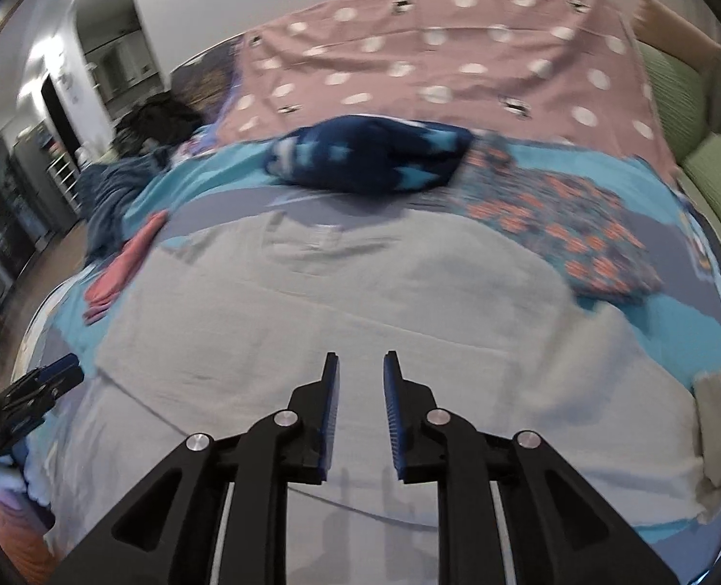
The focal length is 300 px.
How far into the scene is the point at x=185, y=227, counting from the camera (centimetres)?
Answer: approximately 42.5 cm
